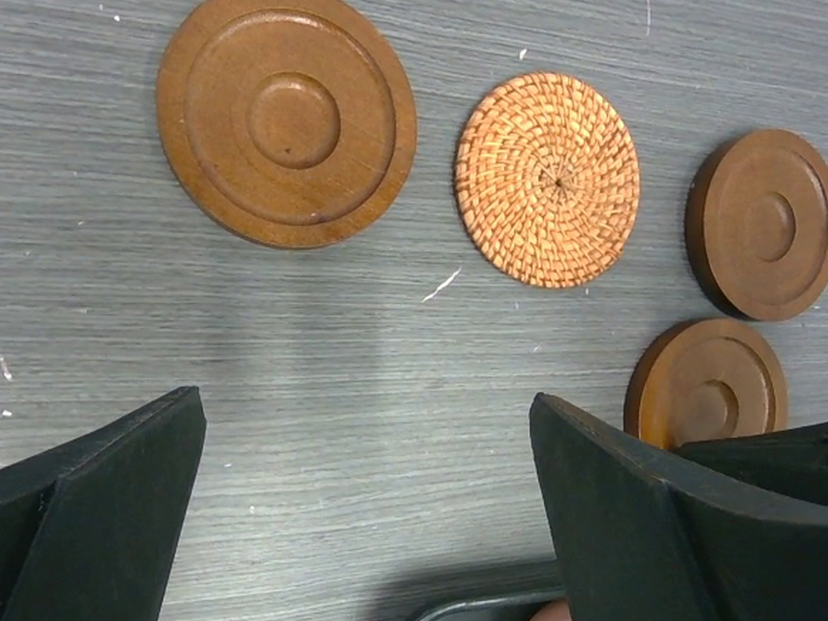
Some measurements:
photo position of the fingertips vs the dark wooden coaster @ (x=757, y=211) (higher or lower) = lower
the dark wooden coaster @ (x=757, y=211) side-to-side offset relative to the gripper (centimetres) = 22.1 to the right
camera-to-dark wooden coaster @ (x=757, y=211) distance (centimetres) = 31.5
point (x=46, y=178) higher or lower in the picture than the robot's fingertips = higher
